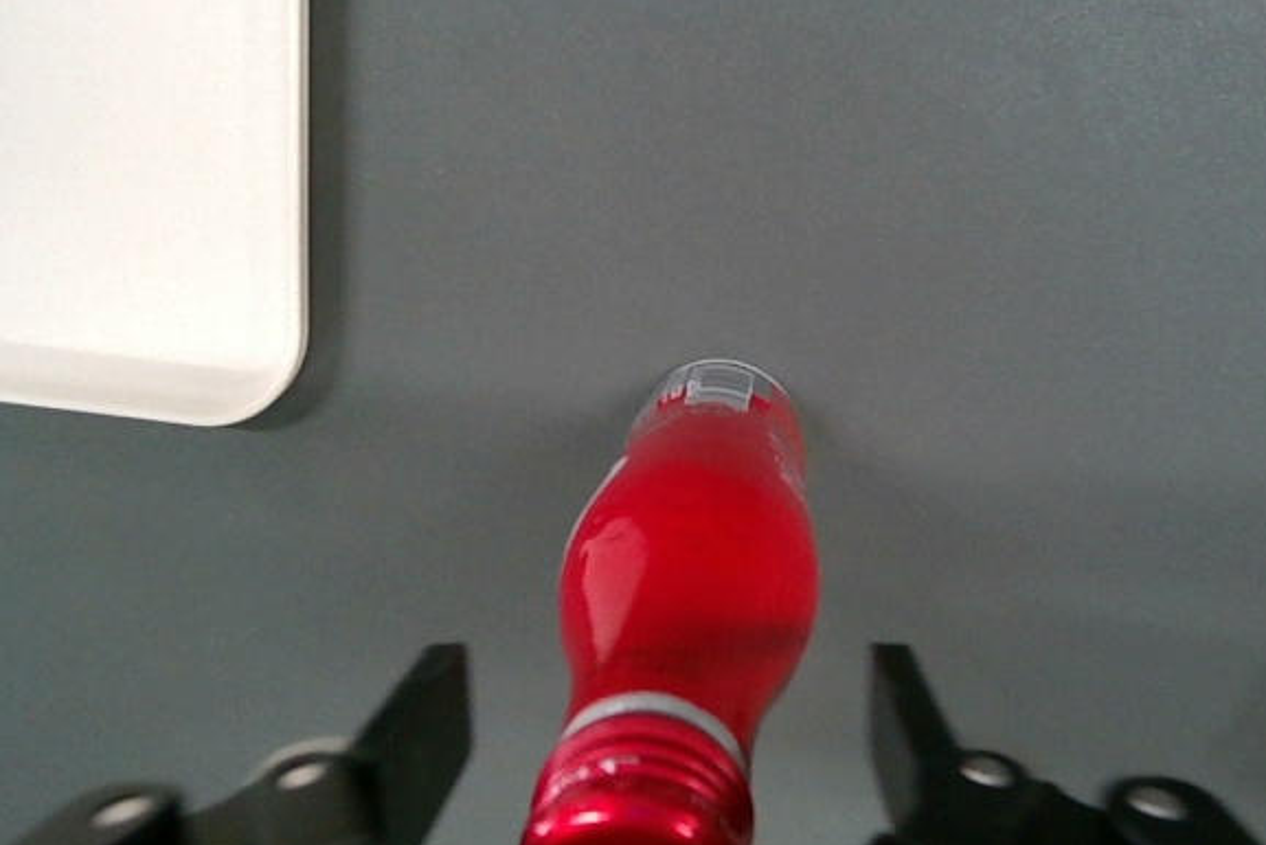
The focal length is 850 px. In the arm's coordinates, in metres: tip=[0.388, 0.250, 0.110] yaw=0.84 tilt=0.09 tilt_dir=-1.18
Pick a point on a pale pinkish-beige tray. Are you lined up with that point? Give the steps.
Pale pinkish-beige tray: pixel (130, 143)
Spot straight below the gripper: (699, 464)
Gap right in the image ≈ -0.176 m
Gap up in the image ≈ 0.107 m
Image right, in the arm's axes = (cos(yaw), sin(yaw)) = (cos(0.84), sin(0.84)) = (0.667, 0.745)
Image up, in the arm's axes = (-sin(yaw), cos(yaw)) = (-0.745, 0.667)
Move = gap right × image right + gap up × image up = -0.176 × (0.667, 0.745) + 0.107 × (-0.745, 0.667) = (-0.197, -0.060) m
New position = tip + move = (0.388, 0.250) + (-0.197, -0.060) = (0.191, 0.190) m
Length of the move = √((-0.197)² + (-0.060)²) = 0.206 m
Lined up (within 0.02 m)? 0.206 ≥ 0.02, so no
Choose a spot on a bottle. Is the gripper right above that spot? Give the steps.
Bottle: pixel (683, 611)
Spot straight below the gripper: (699, 464)
Gap right in the image ≈ 0.004 m
Gap up in the image ≈ 0.016 m (as if seen from straight overhead; perspective puts the point's pixel below the landing spot)
Image right, in the arm's axes = (cos(yaw), sin(yaw)) = (cos(0.84), sin(0.84)) = (0.667, 0.745)
Image up, in the arm's axes = (-sin(yaw), cos(yaw)) = (-0.745, 0.667)
Move = gap right × image right + gap up × image up = 0.004 × (0.667, 0.745) + 0.016 × (-0.745, 0.667) = (-0.009, 0.014) m
New position = tip + move = (0.388, 0.250) + (-0.009, 0.014) = (0.379, 0.264) m
Length of the move = √((-0.009)² + 0.014²) = 0.017 m
Lined up (within 0.02 m)? 0.017 < 0.02, so yes
